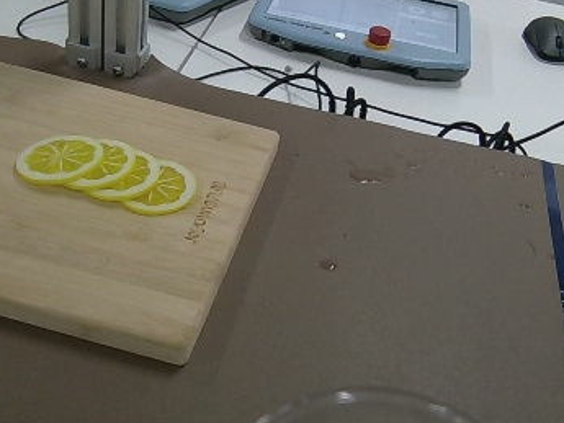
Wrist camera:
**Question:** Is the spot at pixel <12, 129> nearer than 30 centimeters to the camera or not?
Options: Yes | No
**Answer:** No

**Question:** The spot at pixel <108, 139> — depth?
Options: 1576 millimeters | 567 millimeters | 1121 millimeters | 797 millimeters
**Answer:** 567 millimeters

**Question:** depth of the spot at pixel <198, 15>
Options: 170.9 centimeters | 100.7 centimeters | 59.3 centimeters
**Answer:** 100.7 centimeters

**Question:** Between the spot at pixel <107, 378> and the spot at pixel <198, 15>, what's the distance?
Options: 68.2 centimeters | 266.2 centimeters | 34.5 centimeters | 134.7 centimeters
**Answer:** 68.2 centimeters

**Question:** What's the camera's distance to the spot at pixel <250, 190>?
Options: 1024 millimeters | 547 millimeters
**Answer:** 547 millimeters

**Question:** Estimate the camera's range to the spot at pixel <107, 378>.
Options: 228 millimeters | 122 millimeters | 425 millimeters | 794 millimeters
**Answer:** 425 millimeters

